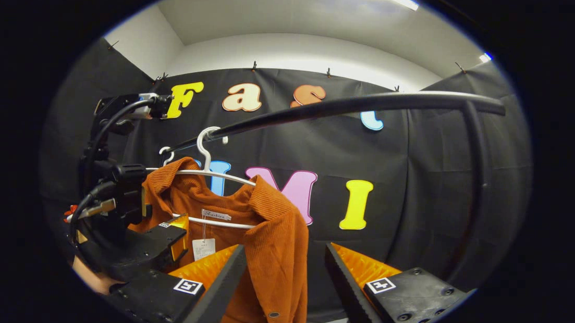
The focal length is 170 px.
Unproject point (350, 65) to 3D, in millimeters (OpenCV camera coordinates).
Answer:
(598, -1045, 1266)

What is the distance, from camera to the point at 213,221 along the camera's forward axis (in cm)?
26.2

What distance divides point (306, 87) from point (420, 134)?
33.03 inches

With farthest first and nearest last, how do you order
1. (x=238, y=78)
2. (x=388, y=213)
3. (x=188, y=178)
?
(x=238, y=78) → (x=388, y=213) → (x=188, y=178)

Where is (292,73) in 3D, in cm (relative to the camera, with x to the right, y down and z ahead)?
(3.4, -67.5, 98.7)

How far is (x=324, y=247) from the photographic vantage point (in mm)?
698

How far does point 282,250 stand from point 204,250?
150 millimetres

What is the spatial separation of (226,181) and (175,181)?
50.1 centimetres

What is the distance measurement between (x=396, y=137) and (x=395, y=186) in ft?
1.20

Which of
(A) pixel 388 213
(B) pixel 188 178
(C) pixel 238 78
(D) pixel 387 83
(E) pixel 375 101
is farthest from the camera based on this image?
(D) pixel 387 83

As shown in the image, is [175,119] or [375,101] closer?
[375,101]

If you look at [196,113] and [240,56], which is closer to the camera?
[196,113]

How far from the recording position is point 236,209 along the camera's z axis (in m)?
0.28

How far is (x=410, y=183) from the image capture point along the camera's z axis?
78.9 centimetres

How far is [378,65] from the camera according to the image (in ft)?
4.40

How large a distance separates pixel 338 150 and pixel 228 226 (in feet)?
2.35

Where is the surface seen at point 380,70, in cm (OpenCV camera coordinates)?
(98.0, -111.0, 131.0)

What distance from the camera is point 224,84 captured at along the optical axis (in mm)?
911

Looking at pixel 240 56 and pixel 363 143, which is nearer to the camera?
pixel 363 143

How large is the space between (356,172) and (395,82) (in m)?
1.33

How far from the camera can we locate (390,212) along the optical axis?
766 millimetres

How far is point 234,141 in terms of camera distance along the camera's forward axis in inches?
32.24

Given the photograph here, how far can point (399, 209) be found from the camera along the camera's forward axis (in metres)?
0.77
